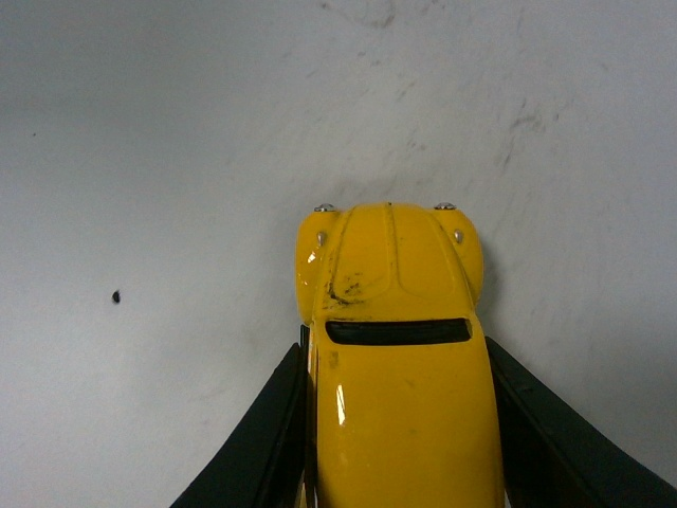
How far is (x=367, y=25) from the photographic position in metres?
0.145

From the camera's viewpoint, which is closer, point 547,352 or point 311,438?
point 311,438

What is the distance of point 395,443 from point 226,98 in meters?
0.115

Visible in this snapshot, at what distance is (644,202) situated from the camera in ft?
0.421

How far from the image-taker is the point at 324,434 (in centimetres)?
7.7

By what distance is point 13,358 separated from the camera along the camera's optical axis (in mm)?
116

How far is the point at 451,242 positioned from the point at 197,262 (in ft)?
0.233

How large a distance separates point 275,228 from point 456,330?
0.203ft

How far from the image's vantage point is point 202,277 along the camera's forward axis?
12.0 centimetres

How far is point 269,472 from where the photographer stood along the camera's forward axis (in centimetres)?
6.5

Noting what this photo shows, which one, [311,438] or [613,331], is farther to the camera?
[613,331]

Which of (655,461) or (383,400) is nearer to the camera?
(383,400)

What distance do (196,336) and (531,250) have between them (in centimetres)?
10.0

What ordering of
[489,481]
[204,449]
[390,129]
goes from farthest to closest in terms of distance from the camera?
1. [390,129]
2. [204,449]
3. [489,481]

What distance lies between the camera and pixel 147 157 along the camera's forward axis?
0.130 meters

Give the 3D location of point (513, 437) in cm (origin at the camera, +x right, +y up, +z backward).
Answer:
(3.4, -3.4, -8.0)

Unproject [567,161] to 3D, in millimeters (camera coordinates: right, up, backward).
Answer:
(72, 31, -132)

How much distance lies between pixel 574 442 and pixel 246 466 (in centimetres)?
5.2

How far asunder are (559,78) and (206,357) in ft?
0.468

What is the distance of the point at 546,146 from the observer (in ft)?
0.437

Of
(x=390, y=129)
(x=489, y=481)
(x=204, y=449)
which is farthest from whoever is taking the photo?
(x=390, y=129)

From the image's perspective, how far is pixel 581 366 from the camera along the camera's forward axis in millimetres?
115

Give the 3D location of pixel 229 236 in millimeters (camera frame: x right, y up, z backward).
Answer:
(-32, 7, -123)
